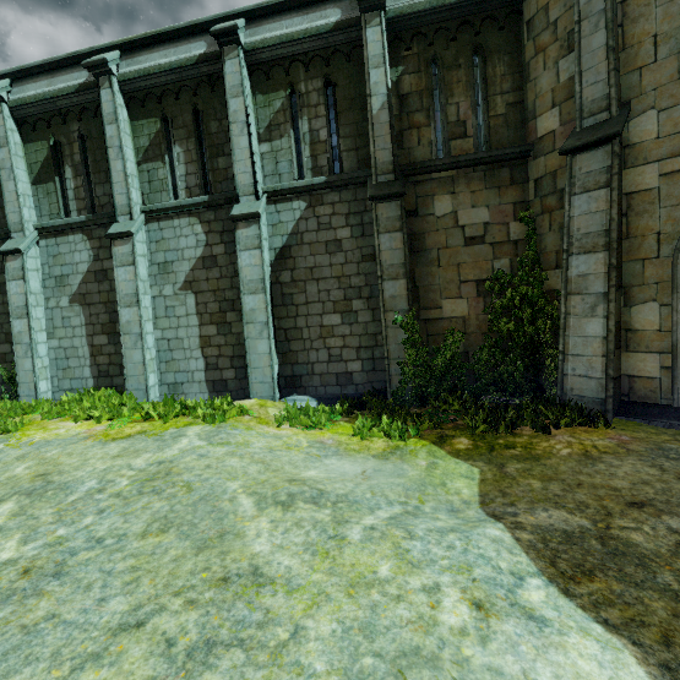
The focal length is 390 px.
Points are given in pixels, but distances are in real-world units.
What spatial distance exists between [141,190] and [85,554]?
10.1 m

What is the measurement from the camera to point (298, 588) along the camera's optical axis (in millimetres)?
3296

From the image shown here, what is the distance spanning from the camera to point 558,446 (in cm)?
662

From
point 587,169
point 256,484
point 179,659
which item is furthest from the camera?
point 587,169

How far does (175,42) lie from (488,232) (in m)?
9.71

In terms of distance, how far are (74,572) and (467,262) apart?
30.5 ft

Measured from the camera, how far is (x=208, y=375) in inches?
431

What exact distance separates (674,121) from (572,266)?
2860 millimetres

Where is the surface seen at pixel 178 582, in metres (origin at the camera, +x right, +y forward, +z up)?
(-1.44, 3.47, -2.15)

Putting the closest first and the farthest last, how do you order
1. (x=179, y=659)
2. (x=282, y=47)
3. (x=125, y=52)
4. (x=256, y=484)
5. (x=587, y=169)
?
(x=179, y=659) < (x=256, y=484) < (x=587, y=169) < (x=282, y=47) < (x=125, y=52)

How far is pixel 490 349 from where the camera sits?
31.2ft

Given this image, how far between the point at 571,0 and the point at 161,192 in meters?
10.6

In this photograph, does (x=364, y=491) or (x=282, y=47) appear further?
(x=282, y=47)

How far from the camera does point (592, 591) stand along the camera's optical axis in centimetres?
342

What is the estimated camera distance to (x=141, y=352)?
1070 cm

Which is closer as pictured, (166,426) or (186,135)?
(166,426)

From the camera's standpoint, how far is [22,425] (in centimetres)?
895

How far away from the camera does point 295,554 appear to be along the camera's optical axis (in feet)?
12.3

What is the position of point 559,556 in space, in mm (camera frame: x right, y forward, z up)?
(2127, 3955, -2106)

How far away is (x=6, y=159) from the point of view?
437 inches

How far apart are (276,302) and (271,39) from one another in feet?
21.7

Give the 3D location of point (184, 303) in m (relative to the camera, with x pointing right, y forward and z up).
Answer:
(-4.45, 10.98, 1.06)
